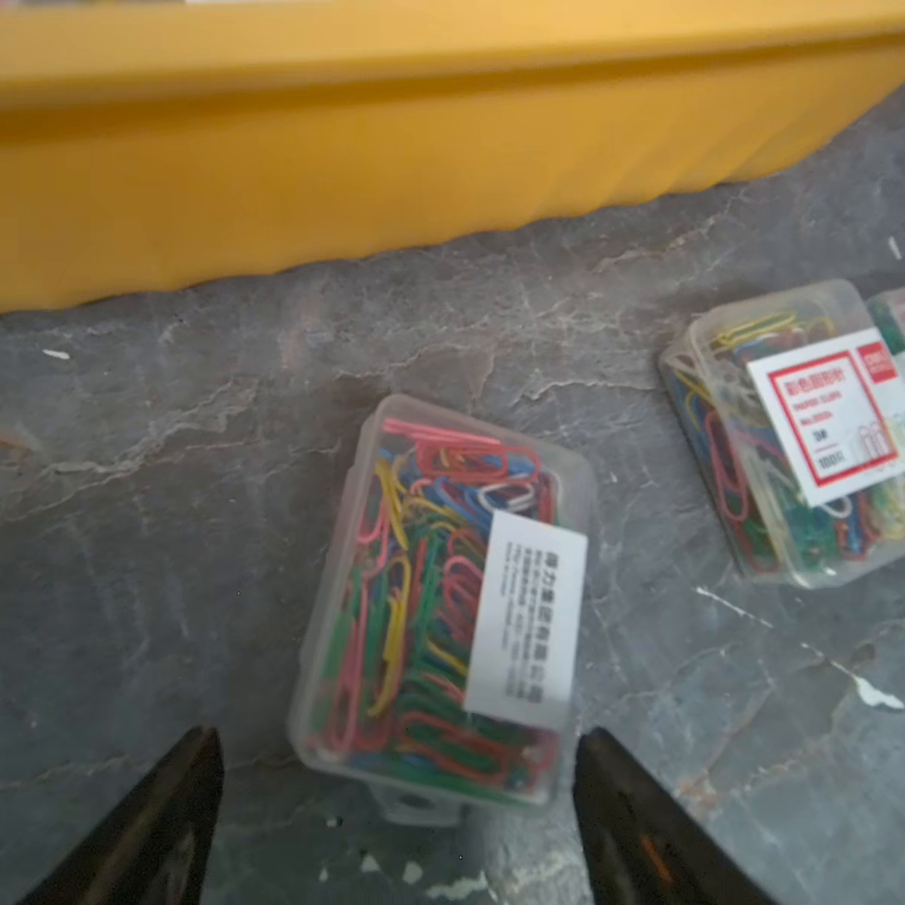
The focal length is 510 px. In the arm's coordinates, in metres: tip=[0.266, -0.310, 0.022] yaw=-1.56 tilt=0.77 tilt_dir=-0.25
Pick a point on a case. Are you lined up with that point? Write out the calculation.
Case: pixel (432, 602)
Spot straight below the gripper: (400, 743)
Gap right in the picture: about 0.004 m
Gap up in the picture: about 0.024 m
Picture right, in the arm's axes = (cos(yaw), sin(yaw)) = (cos(-1.56), sin(-1.56)) = (0.011, -1.000)
Picture up, in the arm's axes = (-sin(yaw), cos(yaw)) = (1.000, 0.011)
Move = gap right * picture right + gap up * picture up = 0.004 * (0.011, -1.000) + 0.024 * (1.000, 0.011) = (0.024, -0.004) m
New position = tip + move = (0.266, -0.310) + (0.024, -0.004) = (0.290, -0.314) m
Distance to move = sqrt(0.024^2 + (-0.004)^2) = 0.024 m
Lined up (within 0.02 m)? 0.024 >= 0.02, so no
